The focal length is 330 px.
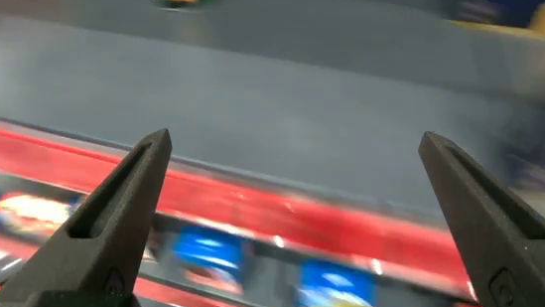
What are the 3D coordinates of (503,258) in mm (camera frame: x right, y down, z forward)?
(56, 25, 77)

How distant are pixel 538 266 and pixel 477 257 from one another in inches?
0.82

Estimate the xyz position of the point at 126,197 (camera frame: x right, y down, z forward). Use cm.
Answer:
(-3.9, 1.2, 8.7)

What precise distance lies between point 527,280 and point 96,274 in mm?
93

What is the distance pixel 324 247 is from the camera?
23.8 cm

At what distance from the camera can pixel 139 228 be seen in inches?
3.69

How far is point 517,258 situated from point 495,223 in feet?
0.03

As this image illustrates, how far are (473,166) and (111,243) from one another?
0.339 feet

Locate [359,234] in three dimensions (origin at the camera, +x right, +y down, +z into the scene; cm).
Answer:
(6.1, 5.7, 22.7)

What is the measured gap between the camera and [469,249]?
0.305 ft

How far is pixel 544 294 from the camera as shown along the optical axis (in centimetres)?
6.5

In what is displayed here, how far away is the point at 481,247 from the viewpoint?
0.09 m

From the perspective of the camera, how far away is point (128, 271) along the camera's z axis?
8.6 cm

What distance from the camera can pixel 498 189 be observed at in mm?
89

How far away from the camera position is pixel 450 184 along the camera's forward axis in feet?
0.34

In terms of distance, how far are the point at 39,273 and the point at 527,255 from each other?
0.10 m

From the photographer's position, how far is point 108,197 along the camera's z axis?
8.9cm

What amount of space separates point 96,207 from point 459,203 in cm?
10.3
